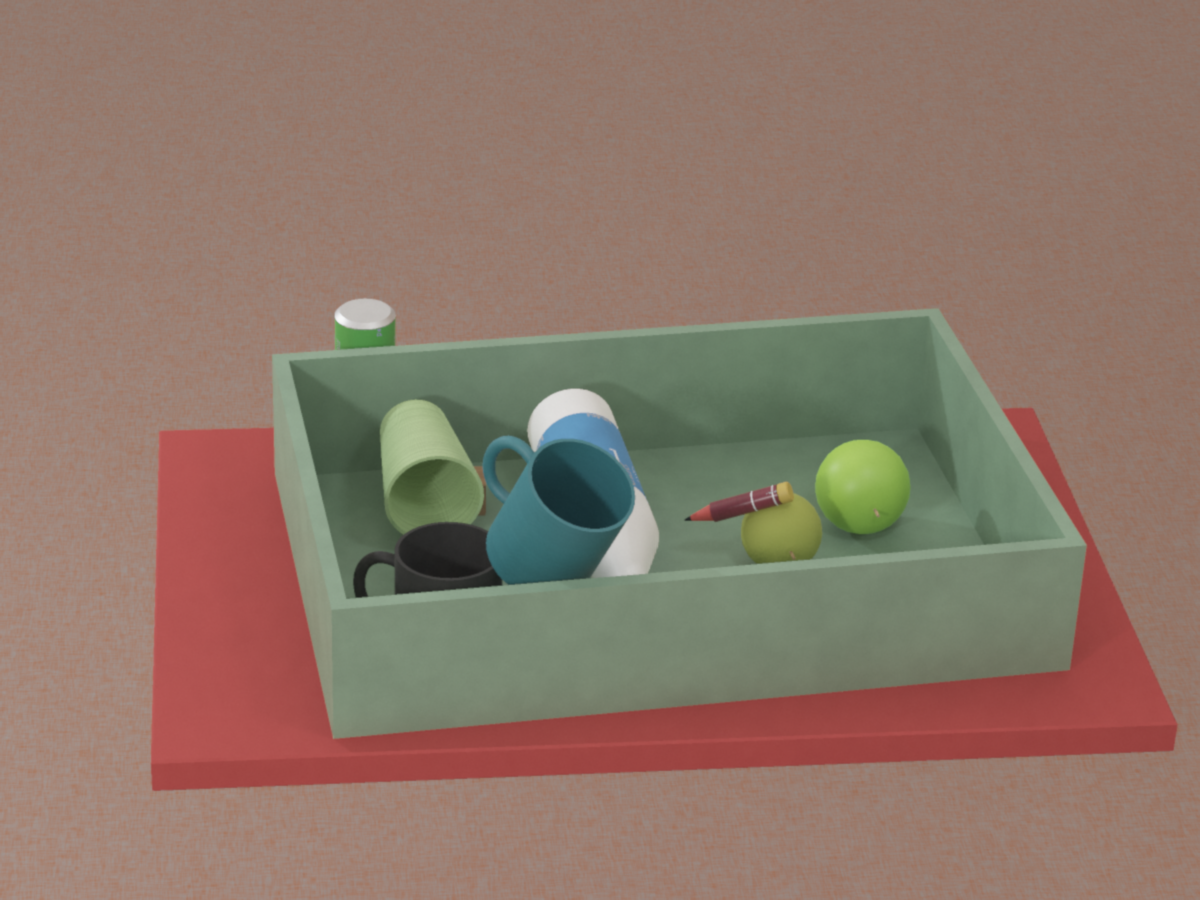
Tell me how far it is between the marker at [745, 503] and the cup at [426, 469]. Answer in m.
0.29 m

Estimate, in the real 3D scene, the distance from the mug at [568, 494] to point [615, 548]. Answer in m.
0.07 m

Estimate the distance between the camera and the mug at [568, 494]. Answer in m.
2.45 m

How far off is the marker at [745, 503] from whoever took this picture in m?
2.56 m

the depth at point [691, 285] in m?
4.54 m

